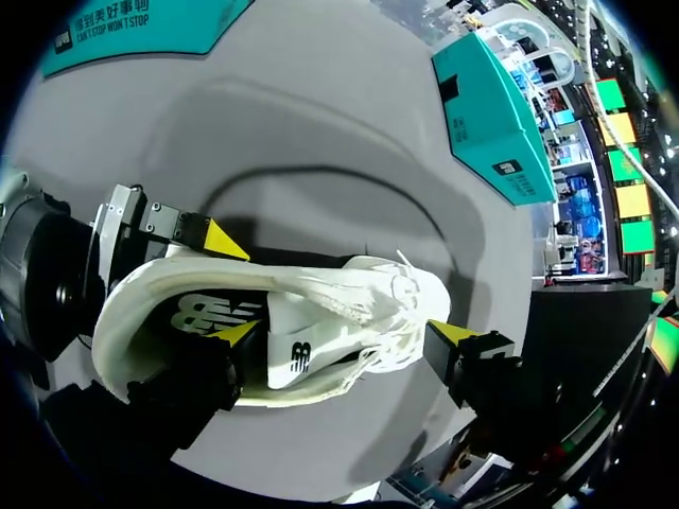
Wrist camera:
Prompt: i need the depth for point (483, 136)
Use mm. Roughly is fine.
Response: 277 mm

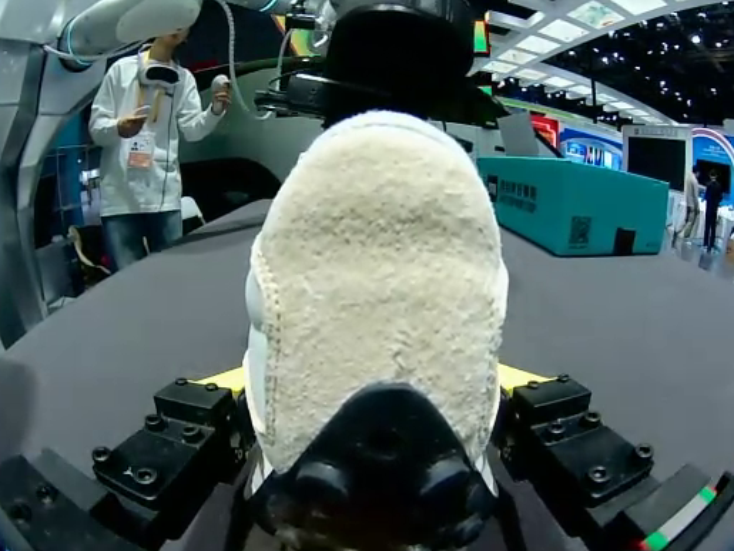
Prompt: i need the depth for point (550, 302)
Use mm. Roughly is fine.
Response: 245 mm

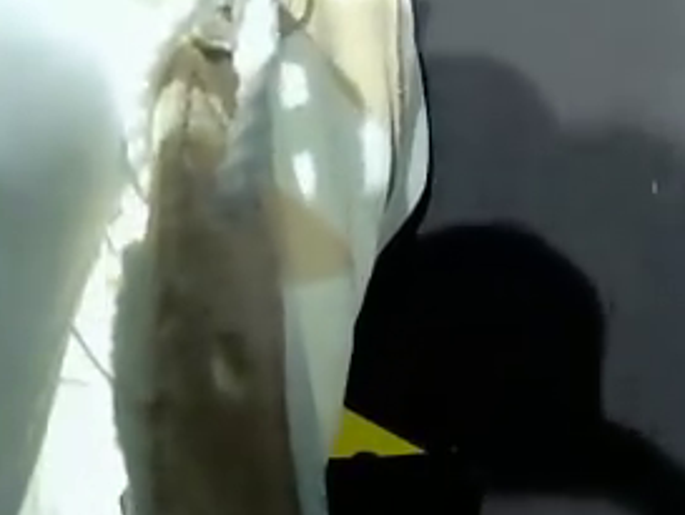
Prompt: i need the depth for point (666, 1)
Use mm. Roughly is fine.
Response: 139 mm

